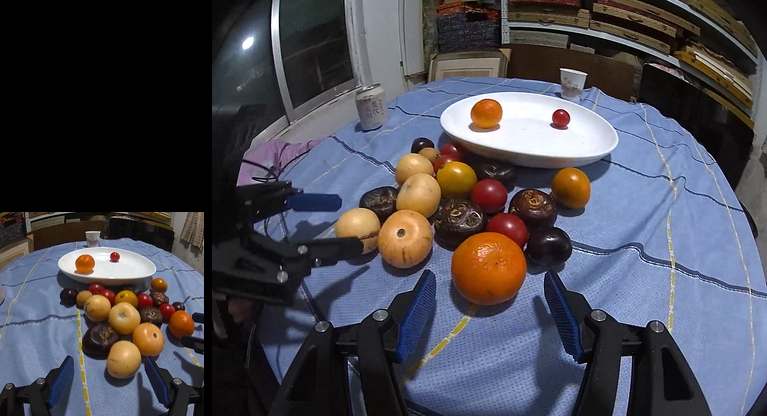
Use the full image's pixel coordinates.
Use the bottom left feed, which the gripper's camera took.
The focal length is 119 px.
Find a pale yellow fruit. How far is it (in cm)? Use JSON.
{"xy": [123, 359], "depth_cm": 10.8}
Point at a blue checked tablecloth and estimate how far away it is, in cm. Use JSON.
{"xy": [20, 320], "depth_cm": 17.2}
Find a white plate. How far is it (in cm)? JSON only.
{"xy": [130, 272], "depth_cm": 28.7}
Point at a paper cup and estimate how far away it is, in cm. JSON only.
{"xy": [93, 238], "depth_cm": 43.4}
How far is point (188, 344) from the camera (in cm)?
13.0
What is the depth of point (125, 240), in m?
0.592
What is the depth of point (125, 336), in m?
0.162
